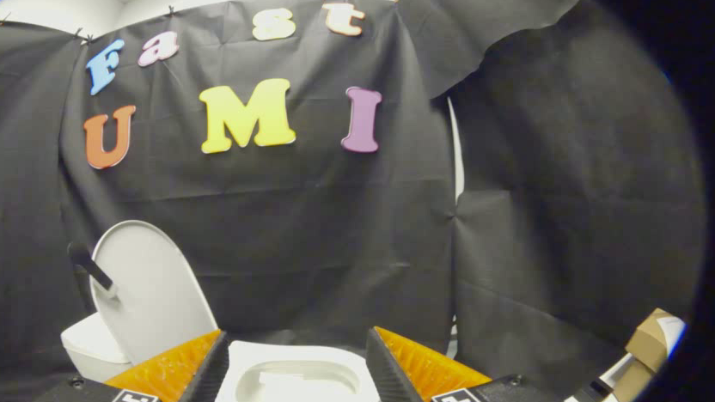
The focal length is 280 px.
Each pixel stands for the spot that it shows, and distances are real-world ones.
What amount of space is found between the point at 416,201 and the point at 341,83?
2.139 feet

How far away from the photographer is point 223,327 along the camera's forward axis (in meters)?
1.085

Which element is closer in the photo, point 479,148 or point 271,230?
point 479,148

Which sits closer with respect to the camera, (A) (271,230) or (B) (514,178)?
(B) (514,178)

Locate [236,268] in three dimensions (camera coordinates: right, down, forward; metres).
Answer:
(-0.517, 0.333, 1.084)

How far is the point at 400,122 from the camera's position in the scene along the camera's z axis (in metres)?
1.134

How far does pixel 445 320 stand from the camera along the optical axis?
108.0 cm

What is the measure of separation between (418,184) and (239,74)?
94.5cm

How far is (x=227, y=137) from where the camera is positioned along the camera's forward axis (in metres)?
1.026

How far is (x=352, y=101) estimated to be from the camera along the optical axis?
1.106m

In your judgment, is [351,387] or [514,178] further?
[514,178]

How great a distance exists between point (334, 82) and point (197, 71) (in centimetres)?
64.1

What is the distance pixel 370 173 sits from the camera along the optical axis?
3.763 feet

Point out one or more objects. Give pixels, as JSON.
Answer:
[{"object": "toilet lid", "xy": [155, 292]}, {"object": "brown cardboard box", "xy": [649, 343]}]

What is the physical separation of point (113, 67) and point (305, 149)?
4.143ft

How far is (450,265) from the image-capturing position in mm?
1094

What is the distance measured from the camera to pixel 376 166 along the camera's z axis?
3.765 ft

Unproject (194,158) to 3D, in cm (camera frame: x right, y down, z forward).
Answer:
(-67.4, -22.5, 101.4)
